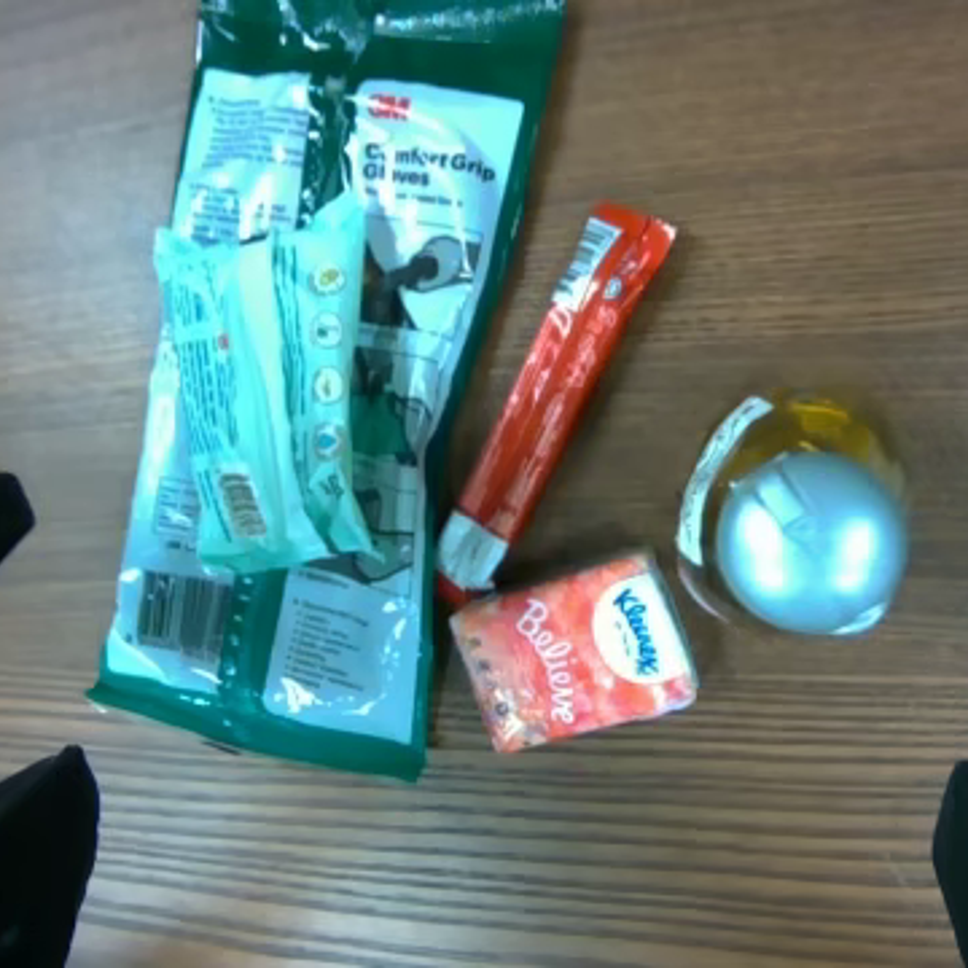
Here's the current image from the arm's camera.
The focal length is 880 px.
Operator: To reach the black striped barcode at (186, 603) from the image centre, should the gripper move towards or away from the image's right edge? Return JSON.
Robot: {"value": "away from"}
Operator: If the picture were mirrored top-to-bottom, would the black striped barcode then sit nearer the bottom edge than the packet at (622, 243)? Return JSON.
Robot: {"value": "no"}
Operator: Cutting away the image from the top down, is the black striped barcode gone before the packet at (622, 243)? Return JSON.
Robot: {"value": "no"}
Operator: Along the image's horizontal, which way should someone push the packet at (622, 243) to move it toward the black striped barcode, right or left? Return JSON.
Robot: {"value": "left"}
